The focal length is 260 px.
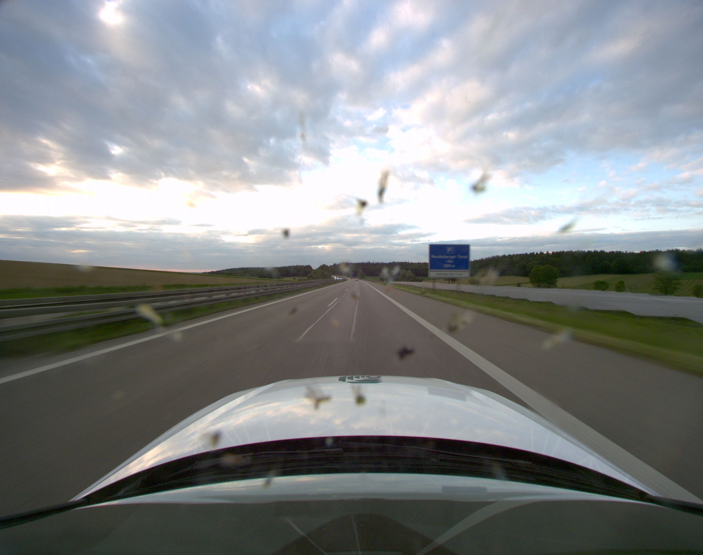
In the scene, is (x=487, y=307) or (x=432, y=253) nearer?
(x=487, y=307)

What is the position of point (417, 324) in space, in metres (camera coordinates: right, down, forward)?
(1.93, 1.53, 8.35)

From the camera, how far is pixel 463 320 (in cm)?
896

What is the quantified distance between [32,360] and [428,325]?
9391 mm

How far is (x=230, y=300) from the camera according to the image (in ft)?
47.0

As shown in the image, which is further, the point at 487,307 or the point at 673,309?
the point at 673,309

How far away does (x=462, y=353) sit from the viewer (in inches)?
206

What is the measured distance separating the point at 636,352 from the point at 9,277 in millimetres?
82473

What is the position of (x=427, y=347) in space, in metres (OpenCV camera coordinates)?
(1.54, 1.52, 5.65)

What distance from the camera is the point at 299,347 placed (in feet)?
18.9

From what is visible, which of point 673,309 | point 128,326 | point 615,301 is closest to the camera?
point 128,326

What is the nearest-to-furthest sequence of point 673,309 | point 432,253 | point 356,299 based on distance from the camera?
point 356,299 → point 432,253 → point 673,309

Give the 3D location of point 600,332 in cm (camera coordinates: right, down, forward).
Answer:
(618, 141, 665)

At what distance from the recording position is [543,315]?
410 inches

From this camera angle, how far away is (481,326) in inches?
308

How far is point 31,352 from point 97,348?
45.3 inches

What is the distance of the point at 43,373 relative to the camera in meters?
4.39

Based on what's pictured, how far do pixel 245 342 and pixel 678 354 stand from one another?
28.6 ft

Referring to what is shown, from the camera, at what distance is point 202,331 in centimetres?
789

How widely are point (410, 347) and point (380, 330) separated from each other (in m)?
1.88

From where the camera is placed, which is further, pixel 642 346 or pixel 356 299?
pixel 356 299

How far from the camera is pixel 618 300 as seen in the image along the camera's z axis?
60641 millimetres

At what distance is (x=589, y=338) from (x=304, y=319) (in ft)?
27.1
